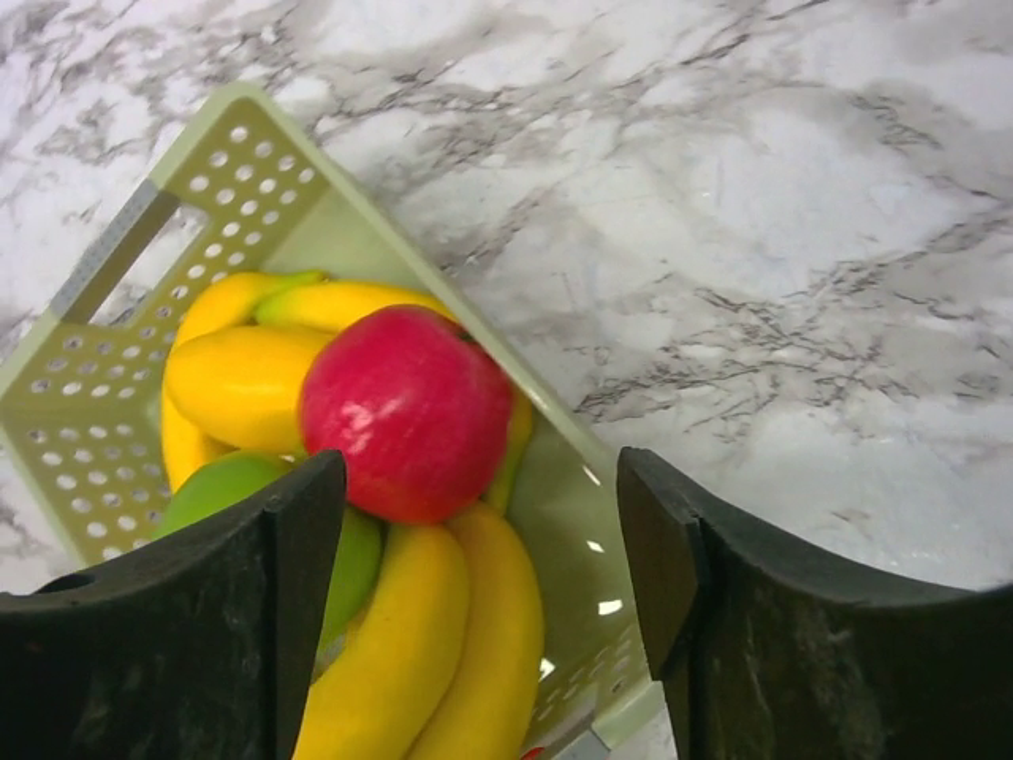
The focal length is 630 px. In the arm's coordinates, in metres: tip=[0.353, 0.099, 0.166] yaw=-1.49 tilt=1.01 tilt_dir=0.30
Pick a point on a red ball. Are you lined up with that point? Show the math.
Red ball: at (409, 412)
Where the gripper would land, going straight down: (595, 451)
Gap right in the image ≈ -0.045 m
Gap up in the image ≈ 0.015 m
Image right, in the arm's axes = (cos(yaw), sin(yaw)) = (cos(-1.49), sin(-1.49)) = (0.081, -0.997)
Image up, in the arm's axes = (-sin(yaw), cos(yaw)) = (0.997, 0.081)
Move = gap right × image right + gap up × image up = -0.045 × (0.081, -0.997) + 0.015 × (0.997, 0.081) = (0.011, 0.046) m
Goal = tip + move = (0.353, 0.099) + (0.011, 0.046) = (0.364, 0.145) m
Length of the move = √(0.011² + 0.046²) = 0.047 m
Lined up (within 0.02 m)? 0.047 ≥ 0.02, so no
